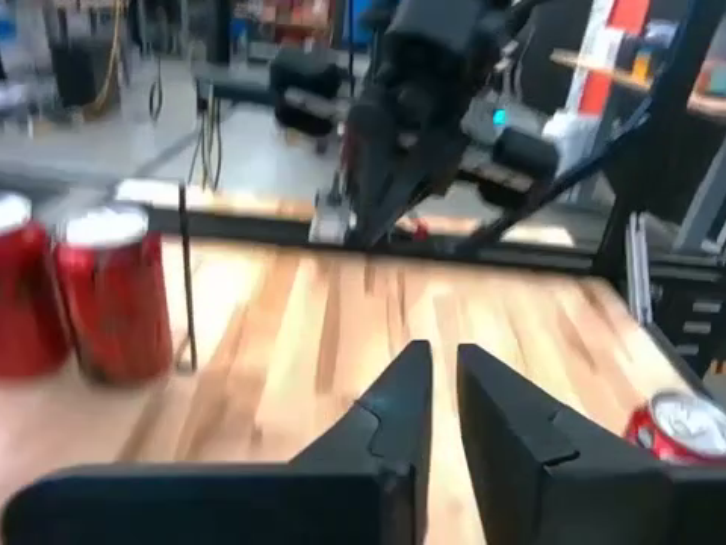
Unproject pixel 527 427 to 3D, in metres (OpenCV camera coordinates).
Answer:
(0.022, 0.021, 0.065)

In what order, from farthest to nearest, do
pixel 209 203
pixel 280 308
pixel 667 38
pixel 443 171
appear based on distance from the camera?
pixel 667 38
pixel 209 203
pixel 280 308
pixel 443 171

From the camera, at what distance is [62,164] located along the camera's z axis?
3.047m

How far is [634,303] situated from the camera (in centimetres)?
63.2

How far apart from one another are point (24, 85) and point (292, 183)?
243.1cm

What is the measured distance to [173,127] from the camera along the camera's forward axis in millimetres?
3928

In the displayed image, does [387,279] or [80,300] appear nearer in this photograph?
[80,300]

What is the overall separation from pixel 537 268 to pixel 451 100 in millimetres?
472

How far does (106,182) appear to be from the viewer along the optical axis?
2899 millimetres

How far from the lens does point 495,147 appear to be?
29.2 centimetres

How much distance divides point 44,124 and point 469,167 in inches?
165.55

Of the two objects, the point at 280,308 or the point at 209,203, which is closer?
the point at 280,308

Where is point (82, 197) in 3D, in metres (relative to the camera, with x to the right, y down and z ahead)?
(-1.473, -0.394, 2.691)

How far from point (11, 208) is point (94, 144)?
3.519m

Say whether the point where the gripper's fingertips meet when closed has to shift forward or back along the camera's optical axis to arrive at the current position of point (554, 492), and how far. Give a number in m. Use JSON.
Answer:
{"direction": "back", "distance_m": 0.055}

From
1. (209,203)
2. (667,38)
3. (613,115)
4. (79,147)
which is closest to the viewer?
(209,203)

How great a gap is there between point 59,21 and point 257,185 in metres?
2.454

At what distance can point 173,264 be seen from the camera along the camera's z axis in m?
0.630

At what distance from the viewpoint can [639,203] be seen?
0.644 metres

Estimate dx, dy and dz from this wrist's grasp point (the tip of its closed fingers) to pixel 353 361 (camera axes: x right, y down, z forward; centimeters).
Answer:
(-2.8, 7.0, 39.2)

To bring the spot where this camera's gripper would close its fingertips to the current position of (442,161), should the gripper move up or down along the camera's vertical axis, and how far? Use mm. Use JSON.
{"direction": "up", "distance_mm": 86}

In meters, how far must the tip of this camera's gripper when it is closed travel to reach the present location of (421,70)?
0.220

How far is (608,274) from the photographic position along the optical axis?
698mm

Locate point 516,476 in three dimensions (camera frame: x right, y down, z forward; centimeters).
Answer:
(2.1, 2.7, 6.4)

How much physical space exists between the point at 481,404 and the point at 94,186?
3.164 meters

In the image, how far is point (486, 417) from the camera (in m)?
0.077

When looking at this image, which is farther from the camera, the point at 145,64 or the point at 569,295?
the point at 145,64
